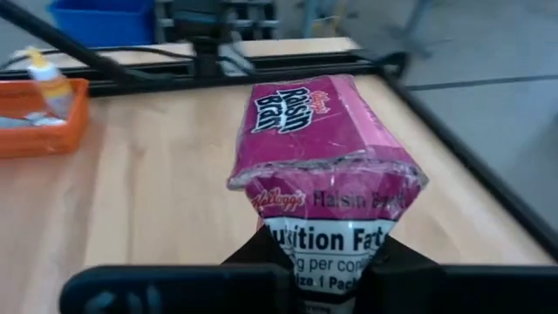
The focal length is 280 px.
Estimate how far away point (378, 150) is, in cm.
6.8
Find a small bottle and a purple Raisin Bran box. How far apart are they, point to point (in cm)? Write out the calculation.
Small bottle: at (53, 83), depth: about 38.0 cm
Purple Raisin Bran box: at (332, 180), depth: about 6.4 cm
Offset across the image: about 33.8 cm
Depth offset = 38.0 - 6.4 = 31.6 cm
Distance = sqrt(offset across the image^2 + depth offset^2) = sqrt(33.8^2 + 31.6^2) = 46.3 cm
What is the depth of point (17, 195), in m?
0.344
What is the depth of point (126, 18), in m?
1.652
